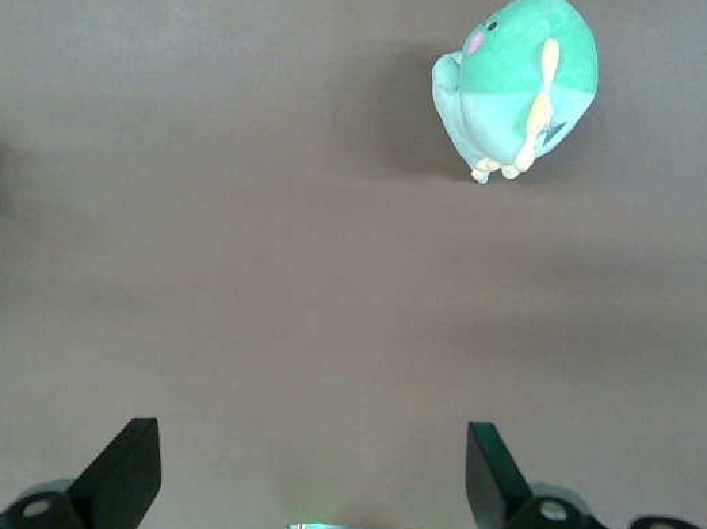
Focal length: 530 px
(1) I'm wondering how far the spot at pixel column 42, row 341 is from the spot at pixel column 630, row 328. (in cm) Just the number.
Solution: 70.1
(2) The spot at pixel column 291, row 108 closer than the spot at pixel column 508, row 39? (Y/N)
Solution: N
(3) What's the as-the-crow-flies distance from the spot at pixel column 566, row 321 to the spot at pixel column 660, row 180 (cm)? Just the number.
Solution: 18.4
(4) Estimate the distance between the camera and the spot at pixel column 42, row 341. (in cm) Just the number.
Solution: 64.0
(5) Between the spot at pixel column 508, row 39 and the spot at pixel column 117, row 282, how far is it (cm)? Just the number.
Solution: 49.4
(6) Tell me how far into the scene the spot at pixel column 566, row 321 sits, measured from the camera. (in cm) Just the number.
Solution: 60.6
(7) I'd like the distance from the camera to the spot at pixel column 660, row 180. (in cm) Just the number.
Solution: 55.8
